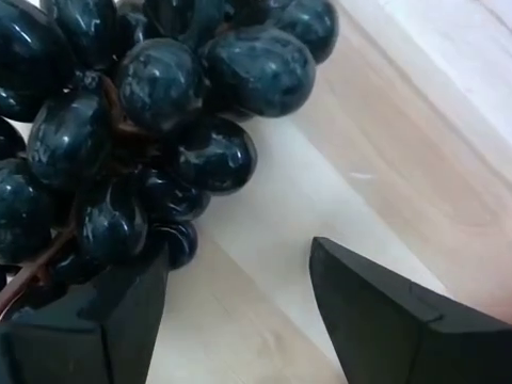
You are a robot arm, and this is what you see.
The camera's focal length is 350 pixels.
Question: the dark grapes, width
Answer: 0.6 in.

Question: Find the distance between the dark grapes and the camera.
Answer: 2.8 in.

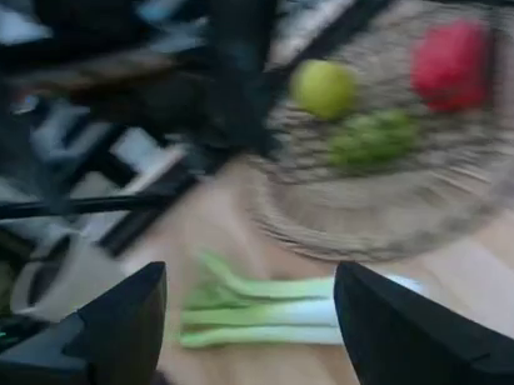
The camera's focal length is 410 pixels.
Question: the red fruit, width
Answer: 2.8 in.

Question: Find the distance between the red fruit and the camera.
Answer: 15.3 in.

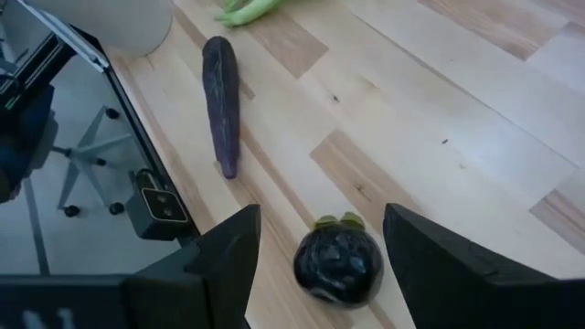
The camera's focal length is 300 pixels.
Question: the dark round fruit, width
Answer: 2.4 in.

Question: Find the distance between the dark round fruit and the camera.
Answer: 7.9 in.

